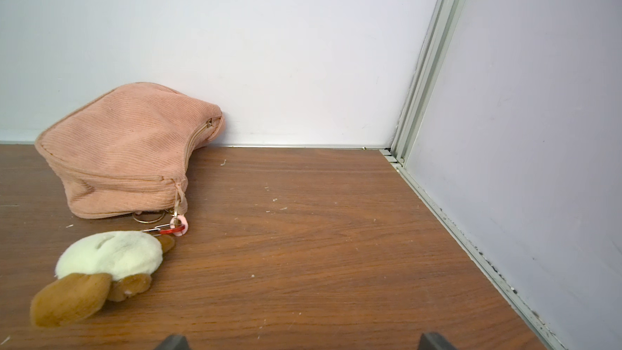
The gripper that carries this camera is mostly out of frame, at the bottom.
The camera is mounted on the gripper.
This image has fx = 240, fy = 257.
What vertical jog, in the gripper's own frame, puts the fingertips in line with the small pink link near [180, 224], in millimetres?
61 millimetres down

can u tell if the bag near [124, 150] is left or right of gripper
Left

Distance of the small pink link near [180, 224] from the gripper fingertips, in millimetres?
245 millimetres

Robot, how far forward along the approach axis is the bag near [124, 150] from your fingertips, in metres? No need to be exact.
0.22 metres

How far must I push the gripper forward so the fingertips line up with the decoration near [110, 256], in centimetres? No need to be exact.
10 centimetres

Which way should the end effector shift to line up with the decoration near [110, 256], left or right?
Left

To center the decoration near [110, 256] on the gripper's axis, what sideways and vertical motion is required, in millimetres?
163 millimetres left, 40 millimetres down

